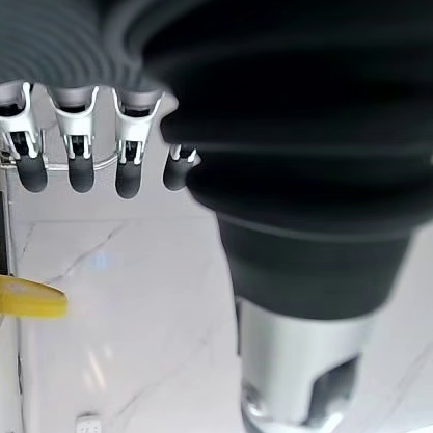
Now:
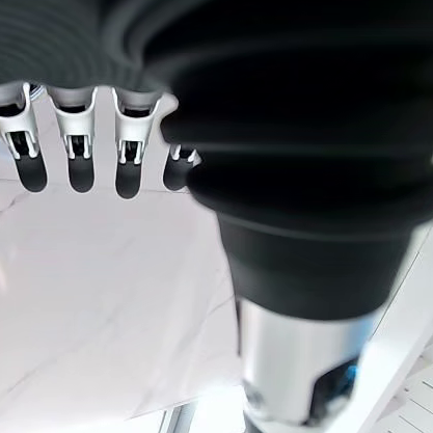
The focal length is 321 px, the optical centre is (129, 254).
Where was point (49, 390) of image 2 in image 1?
[156, 418]
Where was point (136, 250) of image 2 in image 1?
[215, 271]
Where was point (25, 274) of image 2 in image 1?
[124, 295]
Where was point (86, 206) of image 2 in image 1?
[166, 234]
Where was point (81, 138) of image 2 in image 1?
on the gripper
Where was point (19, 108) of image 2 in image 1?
on the gripper
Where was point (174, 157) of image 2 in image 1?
on the gripper
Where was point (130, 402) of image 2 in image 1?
out of view
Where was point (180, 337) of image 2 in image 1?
hidden
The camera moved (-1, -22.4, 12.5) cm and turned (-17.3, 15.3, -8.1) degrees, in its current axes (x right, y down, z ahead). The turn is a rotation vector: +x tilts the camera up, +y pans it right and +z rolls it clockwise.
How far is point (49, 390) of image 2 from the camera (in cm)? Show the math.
Match in image 1: (156, 418)
Lens distortion: small
With the camera's turn undone = (156, 418) rotated by (17.3, -15.3, 8.1) degrees = (56, 307)
Parallax in y = 307 − 390 = -83 px
Pixels from centre = 307 − 254 = 53 px
Depth = (focal length × move down − pixels from centre × move ahead) ÷ parallax = (321 × (-22.4) − 53 × 12.5) ÷ (-83) = (-7190.4 − 662.5) ÷ (-83) = -7852.9 ÷ (-83) = 94.6 cm
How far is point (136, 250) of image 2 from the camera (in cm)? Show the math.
Match in image 1: (215, 271)
Lens distortion: small
With the camera's turn undone = (215, 271) rotated by (17.3, -15.3, 8.1) degrees = (132, 179)
Parallax in y = 179 − 250 = -71 px
Pixels from centre = 179 − 254 = -75 px
Depth = (focal length × move down − pixels from centre × move ahead) ÷ parallax = (321 × (-22.4) − (-75) × 12.5) ÷ (-71) = (-7190.4 − (-937.5)) ÷ (-71) = -6252.9 ÷ (-71) = 88.1 cm
